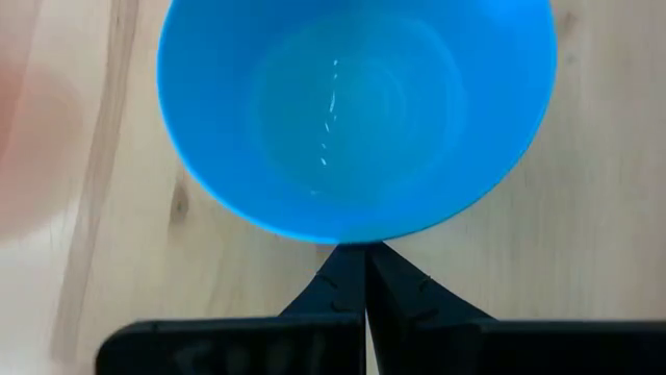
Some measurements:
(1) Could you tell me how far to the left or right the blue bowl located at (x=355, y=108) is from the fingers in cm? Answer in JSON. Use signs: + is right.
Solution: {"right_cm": -0.2}
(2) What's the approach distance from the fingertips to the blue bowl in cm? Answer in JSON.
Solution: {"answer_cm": 5.1}
